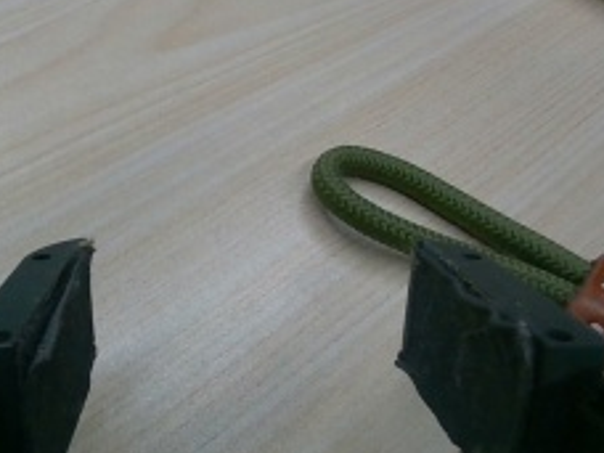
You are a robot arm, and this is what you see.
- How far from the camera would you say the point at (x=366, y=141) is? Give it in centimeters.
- 17.1cm
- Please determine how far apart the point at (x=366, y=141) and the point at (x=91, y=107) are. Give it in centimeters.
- 7.9cm
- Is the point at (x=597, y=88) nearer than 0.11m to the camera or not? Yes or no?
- no
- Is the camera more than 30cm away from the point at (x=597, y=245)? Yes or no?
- no
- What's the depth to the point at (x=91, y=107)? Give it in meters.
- 0.156m
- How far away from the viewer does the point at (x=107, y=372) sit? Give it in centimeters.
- 11.6cm
